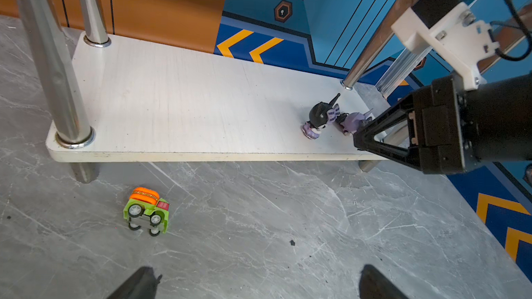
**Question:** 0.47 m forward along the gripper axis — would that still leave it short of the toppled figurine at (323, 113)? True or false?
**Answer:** False

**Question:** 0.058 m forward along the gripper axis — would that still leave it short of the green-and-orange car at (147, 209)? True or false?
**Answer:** True

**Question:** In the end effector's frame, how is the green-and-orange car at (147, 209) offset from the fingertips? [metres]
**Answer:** Left 0.113 m, down 0.076 m, forward 0.131 m

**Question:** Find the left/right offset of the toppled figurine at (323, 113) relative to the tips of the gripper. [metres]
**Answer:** Right 0.095 m

